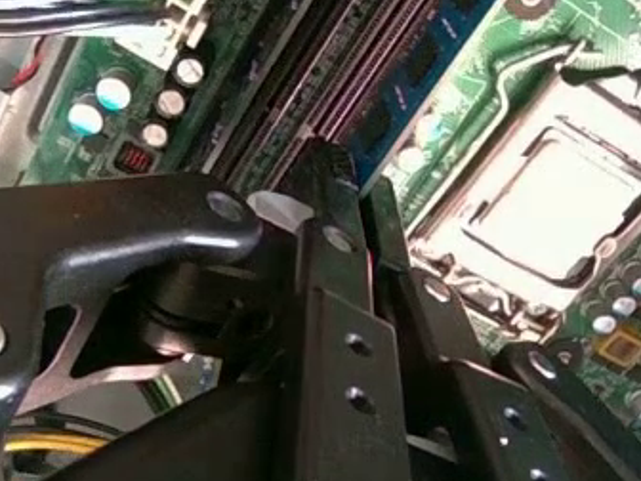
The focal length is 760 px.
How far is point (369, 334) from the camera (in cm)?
10.0
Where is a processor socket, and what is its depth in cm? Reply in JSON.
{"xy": [580, 172], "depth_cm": 18.2}
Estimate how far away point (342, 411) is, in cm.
8.3
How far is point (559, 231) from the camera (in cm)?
19.0
